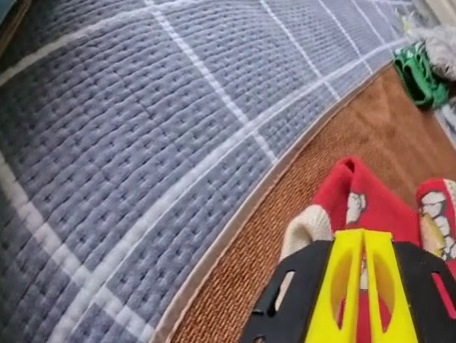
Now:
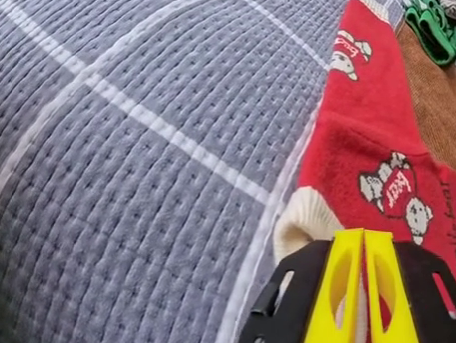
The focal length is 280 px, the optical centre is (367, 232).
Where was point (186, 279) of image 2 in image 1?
[172, 140]
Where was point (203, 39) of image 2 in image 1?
[232, 20]
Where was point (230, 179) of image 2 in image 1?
[226, 101]
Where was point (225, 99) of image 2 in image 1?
[237, 58]
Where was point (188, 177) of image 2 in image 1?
[198, 86]
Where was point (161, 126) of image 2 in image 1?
[191, 54]
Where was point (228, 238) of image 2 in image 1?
[211, 131]
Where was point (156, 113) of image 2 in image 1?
[190, 47]
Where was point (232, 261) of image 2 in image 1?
[209, 145]
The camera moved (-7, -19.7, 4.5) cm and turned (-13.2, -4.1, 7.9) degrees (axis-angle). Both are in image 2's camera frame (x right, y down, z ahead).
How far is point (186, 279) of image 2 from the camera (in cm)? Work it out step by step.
Match in image 1: (172, 140)
Lens distortion: too large to triangulate
Depth by eye ≈ 24.0 cm
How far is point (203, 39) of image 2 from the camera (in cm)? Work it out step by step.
Match in image 1: (232, 20)
Lens distortion: too large to triangulate
Depth by eye ≈ 29.6 cm
